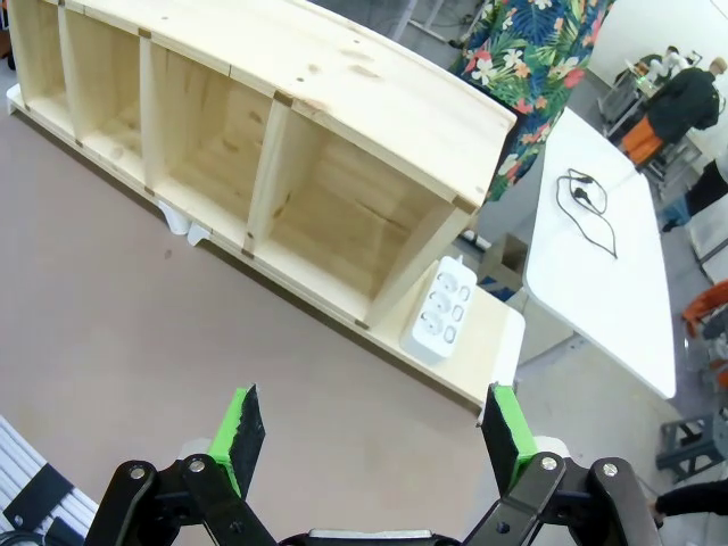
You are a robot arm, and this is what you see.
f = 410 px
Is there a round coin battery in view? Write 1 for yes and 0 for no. 0
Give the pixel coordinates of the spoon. I can't find the spoon in this picture.
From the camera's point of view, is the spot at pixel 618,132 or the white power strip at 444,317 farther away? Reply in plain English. The spot at pixel 618,132 is more distant.
